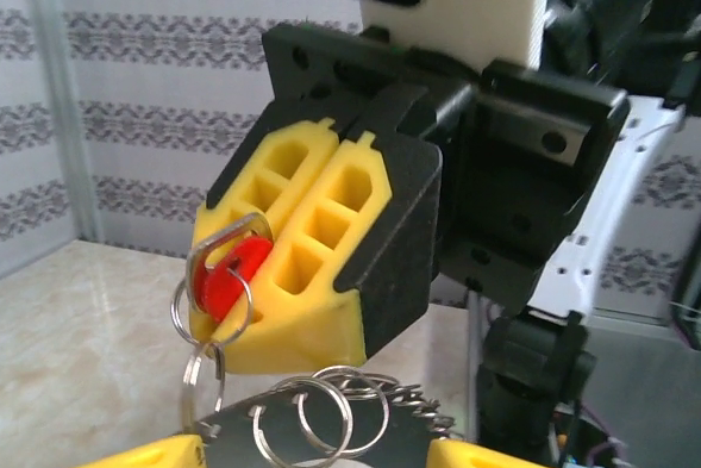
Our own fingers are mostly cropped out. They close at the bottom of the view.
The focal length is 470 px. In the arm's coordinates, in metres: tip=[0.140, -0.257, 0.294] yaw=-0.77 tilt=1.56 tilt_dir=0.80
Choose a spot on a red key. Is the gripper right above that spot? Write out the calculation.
Red key: pixel (227, 276)
Where the gripper would land: below the image
Offset right in the image ~ -0.021 m
Offset up in the image ~ 0.029 m
Image right, in the arm's axes = (cos(yaw), sin(yaw)) = (cos(-0.77), sin(-0.77)) = (0.718, -0.696)
Image up, in the arm's axes = (-sin(yaw), cos(yaw)) = (0.696, 0.718)
Move = offset right * image right + offset up * image up = -0.021 * (0.718, -0.696) + 0.029 * (0.696, 0.718) = (0.005, 0.035) m
Goal = tip + move = (0.140, -0.257) + (0.005, 0.035) = (0.145, -0.222) m
Distance to move = sqrt(0.005**2 + 0.035**2) = 0.035 m
Lined up (within 0.02 m)? 0.035 >= 0.02, so no
